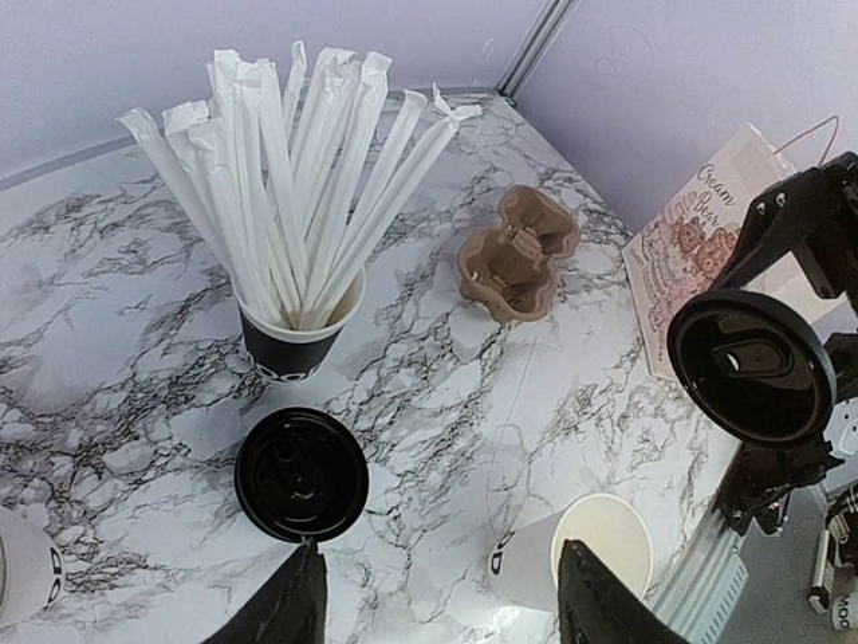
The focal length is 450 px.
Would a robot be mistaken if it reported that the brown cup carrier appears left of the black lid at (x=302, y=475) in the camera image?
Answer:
yes
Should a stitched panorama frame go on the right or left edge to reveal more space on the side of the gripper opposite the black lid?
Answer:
right
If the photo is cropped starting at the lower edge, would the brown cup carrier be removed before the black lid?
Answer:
no
